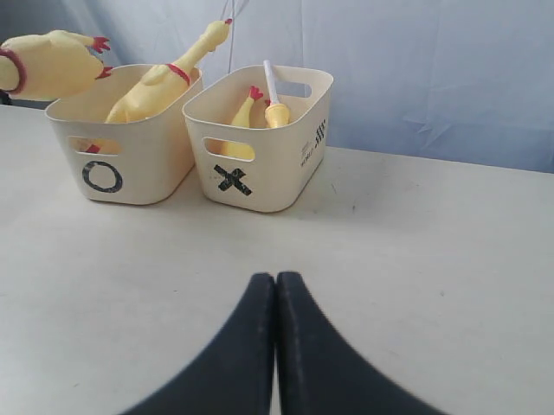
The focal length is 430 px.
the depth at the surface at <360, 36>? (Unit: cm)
80 centimetres.

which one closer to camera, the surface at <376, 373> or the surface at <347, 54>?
The surface at <376, 373>.

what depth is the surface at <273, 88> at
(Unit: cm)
74 centimetres.

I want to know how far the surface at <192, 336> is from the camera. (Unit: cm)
46 centimetres.

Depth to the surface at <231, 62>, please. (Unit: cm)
94 centimetres.

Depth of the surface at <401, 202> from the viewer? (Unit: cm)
65 centimetres.

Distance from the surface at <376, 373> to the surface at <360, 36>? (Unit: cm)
81 centimetres.

